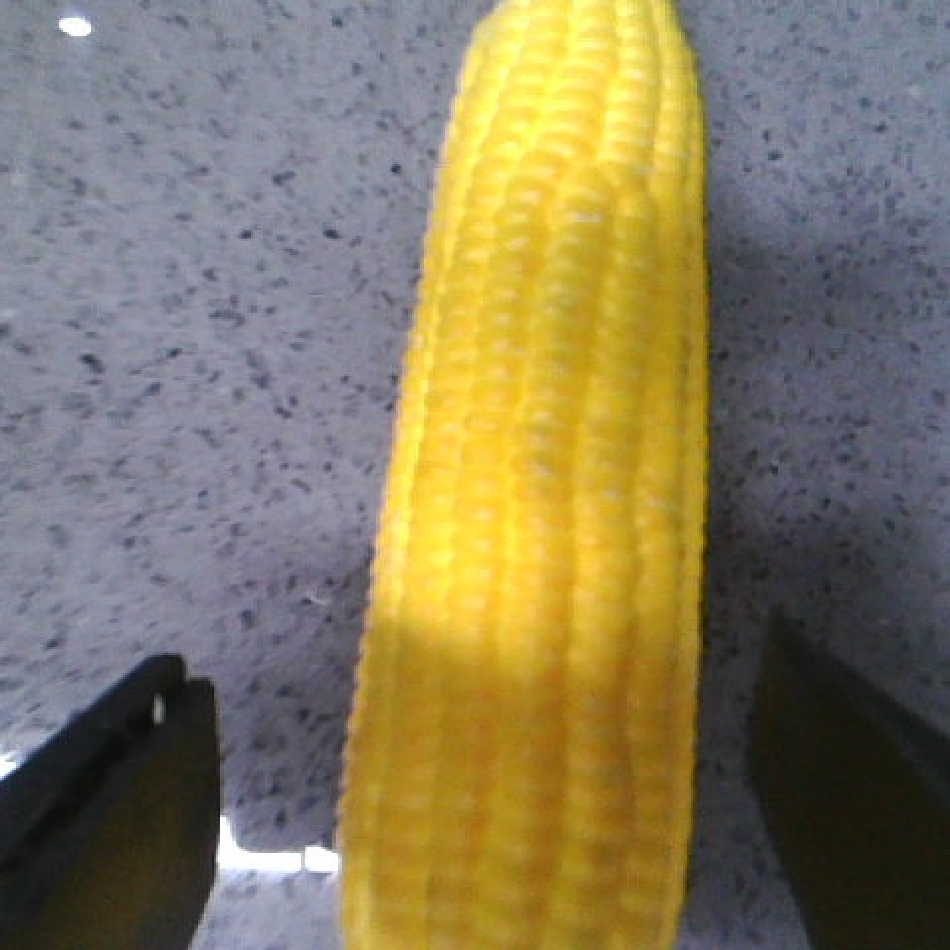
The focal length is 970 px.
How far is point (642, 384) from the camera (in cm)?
14.3
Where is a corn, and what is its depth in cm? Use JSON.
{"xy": [517, 800], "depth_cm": 12.8}
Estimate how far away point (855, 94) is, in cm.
19.6
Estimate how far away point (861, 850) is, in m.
0.089
